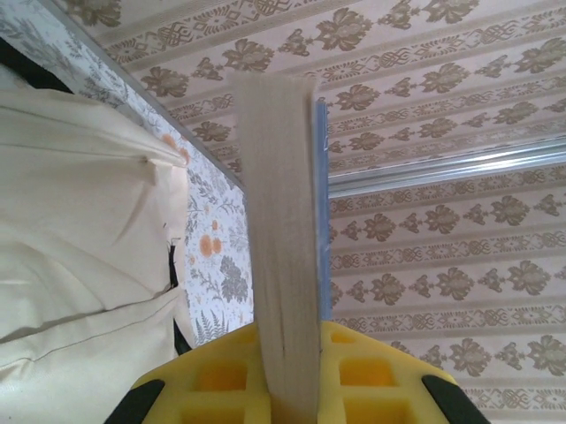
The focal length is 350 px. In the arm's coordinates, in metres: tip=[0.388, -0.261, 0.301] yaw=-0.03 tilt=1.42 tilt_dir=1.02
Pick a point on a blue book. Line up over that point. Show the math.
Blue book: pixel (279, 203)
Where the gripper would land: left of the image
Gap right in the image ~ -0.050 m, ignoring height (the point only appears right of the landing spot because of the viewpoint)
Gap up in the image ~ 0.008 m
Image right, in the arm's axes = (cos(yaw), sin(yaw)) = (cos(-0.03), sin(-0.03)) = (1.000, -0.030)
Image up, in the arm's axes = (-sin(yaw), cos(yaw)) = (0.030, 1.000)
Move = gap right * image right + gap up * image up = -0.050 * (1.000, -0.030) + 0.008 * (0.030, 1.000) = (-0.050, 0.009) m
Target = tip + move = (0.388, -0.261) + (-0.050, 0.009) = (0.338, -0.252) m
Distance to move = sqrt((-0.050)**2 + 0.009**2) = 0.051 m
Already lined up (within 0.02 m)? 0.051 >= 0.02, so no
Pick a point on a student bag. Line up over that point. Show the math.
Student bag: pixel (79, 221)
Where the gripper would land: left of the image
Gap right in the image ~ 0.089 m
Gap up in the image ~ 0.133 m
Image right, in the arm's axes = (cos(yaw), sin(yaw)) = (cos(-0.03), sin(-0.03)) = (1.000, -0.030)
Image up, in the arm's axes = (-sin(yaw), cos(yaw)) = (0.030, 1.000)
Move = gap right * image right + gap up * image up = 0.089 * (1.000, -0.030) + 0.133 * (0.030, 1.000) = (0.093, 0.130) m
Target = tip + move = (0.388, -0.261) + (0.093, 0.130) = (0.481, -0.131) m
Distance to move = sqrt(0.093**2 + 0.130**2) = 0.160 m
Already lined up (within 0.02 m)? 0.160 >= 0.02, so no
